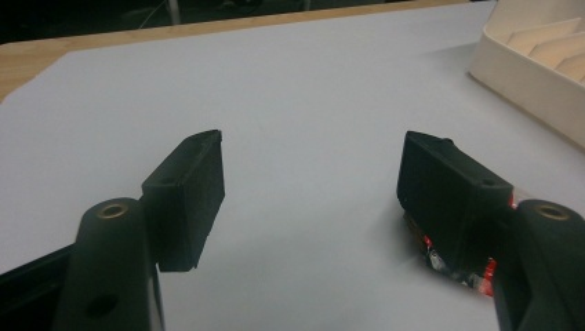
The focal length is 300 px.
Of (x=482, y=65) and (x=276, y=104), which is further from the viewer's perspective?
(x=482, y=65)

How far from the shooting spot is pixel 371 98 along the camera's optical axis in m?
0.31

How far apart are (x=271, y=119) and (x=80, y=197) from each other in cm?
15.9

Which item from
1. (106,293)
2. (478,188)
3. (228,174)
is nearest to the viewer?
(106,293)

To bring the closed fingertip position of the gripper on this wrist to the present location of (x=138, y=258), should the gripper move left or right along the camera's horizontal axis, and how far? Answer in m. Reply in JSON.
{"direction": "left", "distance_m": 0.035}

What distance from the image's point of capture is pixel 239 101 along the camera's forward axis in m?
0.29

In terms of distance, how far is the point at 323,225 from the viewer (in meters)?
0.21

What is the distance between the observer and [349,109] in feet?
0.97

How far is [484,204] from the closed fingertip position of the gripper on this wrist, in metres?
0.06

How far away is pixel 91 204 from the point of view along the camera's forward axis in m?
0.20

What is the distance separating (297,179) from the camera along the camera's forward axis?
0.23 m

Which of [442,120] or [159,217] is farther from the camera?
[442,120]

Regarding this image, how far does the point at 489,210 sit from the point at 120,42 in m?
0.41

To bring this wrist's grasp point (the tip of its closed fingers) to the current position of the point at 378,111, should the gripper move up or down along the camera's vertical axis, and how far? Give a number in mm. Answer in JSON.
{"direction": "up", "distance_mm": 50}

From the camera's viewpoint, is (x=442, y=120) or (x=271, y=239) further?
(x=442, y=120)

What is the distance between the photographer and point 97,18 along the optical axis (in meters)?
1.74

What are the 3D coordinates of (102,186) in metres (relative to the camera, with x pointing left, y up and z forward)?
(0.135, -0.015, 0.211)

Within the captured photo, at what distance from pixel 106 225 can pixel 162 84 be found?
26.2cm

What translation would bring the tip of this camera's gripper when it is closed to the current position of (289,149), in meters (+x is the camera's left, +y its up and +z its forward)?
(0.008, 0.009, 0.145)

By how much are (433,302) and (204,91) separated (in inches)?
10.17

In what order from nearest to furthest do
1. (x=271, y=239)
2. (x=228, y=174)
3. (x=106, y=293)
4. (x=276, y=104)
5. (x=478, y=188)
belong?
(x=106, y=293) → (x=478, y=188) → (x=271, y=239) → (x=228, y=174) → (x=276, y=104)

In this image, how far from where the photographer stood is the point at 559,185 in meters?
0.25

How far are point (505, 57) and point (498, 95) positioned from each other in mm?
47

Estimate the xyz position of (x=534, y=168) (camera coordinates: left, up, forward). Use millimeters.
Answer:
(-214, -3, 263)

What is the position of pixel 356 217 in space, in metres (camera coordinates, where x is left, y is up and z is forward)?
(-0.046, -0.037, 0.214)

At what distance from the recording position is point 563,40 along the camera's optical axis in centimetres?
31.2

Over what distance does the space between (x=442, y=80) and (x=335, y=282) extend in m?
0.28
